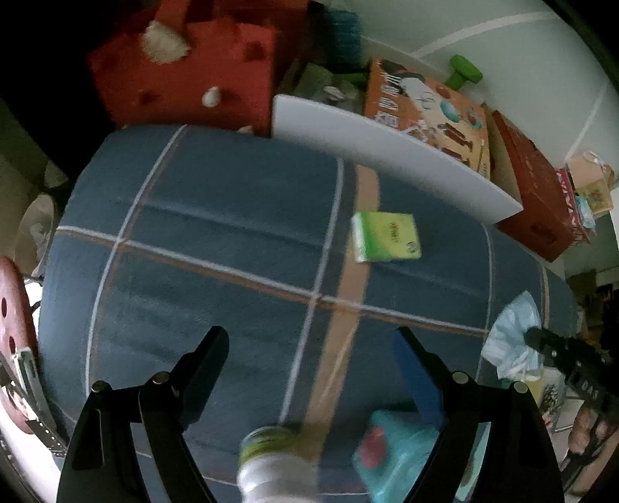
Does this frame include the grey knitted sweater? no
Find the teal packet and give the pixel. (x=395, y=453)
How far is the point at (x=432, y=307) from where the picture was taken? 23.3 centimeters
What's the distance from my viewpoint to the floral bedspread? floral bedspread not visible
Can you see the bedspread? yes
